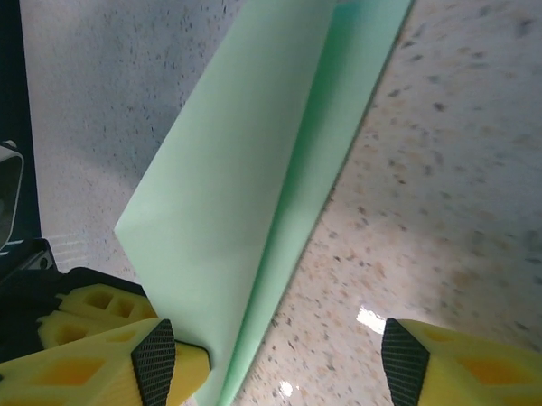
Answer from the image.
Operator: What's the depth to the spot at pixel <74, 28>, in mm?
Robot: It's roughly 338 millimeters from the lens.
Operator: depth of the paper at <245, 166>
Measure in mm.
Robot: About 110 millimeters.
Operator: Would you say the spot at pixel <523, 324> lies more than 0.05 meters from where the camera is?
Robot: yes
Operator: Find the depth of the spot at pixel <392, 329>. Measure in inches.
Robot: Looks like 3.4 inches.
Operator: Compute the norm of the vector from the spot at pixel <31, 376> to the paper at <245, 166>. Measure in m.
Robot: Just about 0.072 meters.
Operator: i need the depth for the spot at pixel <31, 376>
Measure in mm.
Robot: Close to 63 millimeters.
